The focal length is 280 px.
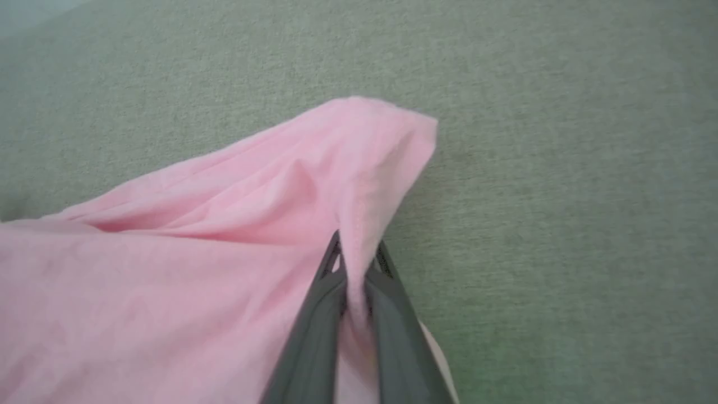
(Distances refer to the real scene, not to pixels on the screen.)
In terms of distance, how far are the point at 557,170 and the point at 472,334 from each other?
0.260 ft

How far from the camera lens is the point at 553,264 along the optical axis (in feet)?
0.359

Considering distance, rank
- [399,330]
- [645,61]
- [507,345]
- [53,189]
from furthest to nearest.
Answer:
[53,189]
[645,61]
[507,345]
[399,330]

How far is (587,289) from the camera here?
10.5 centimetres

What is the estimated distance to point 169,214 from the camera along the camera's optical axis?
13.2 centimetres

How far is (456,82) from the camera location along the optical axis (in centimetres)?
14.1

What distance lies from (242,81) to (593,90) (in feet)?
0.612

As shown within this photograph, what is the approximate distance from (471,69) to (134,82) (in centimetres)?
21.7

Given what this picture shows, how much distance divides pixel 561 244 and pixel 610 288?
0.023m

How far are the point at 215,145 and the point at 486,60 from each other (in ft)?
0.499

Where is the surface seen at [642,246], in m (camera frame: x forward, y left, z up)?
(0.105, -0.114, -0.019)

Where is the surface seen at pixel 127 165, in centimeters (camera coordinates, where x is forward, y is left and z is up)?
(16.0, 13.5, 2.0)

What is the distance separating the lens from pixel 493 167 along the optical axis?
0.406 feet

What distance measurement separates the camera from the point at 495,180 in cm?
12.2

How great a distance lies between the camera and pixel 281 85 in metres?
0.159

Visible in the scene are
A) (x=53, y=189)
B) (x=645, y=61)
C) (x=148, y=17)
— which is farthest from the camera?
(x=148, y=17)

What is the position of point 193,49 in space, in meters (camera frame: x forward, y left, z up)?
(0.187, 0.112, 0.104)

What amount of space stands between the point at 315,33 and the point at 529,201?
0.500 ft

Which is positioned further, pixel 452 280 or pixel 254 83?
pixel 254 83

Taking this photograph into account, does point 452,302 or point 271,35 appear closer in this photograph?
point 452,302

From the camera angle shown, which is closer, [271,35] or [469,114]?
[469,114]

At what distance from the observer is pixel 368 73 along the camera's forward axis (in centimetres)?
15.1

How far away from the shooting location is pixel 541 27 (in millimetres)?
145
